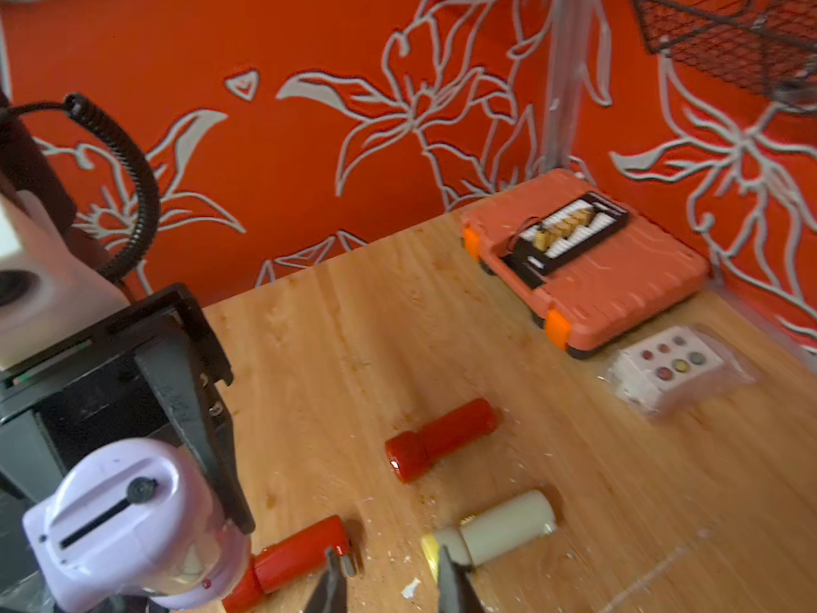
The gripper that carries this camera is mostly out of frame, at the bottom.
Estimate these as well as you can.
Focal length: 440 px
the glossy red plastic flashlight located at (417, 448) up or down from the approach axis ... down
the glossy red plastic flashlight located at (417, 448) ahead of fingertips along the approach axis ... 11.7 inches
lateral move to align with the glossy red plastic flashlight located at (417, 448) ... right: 1.1 inches
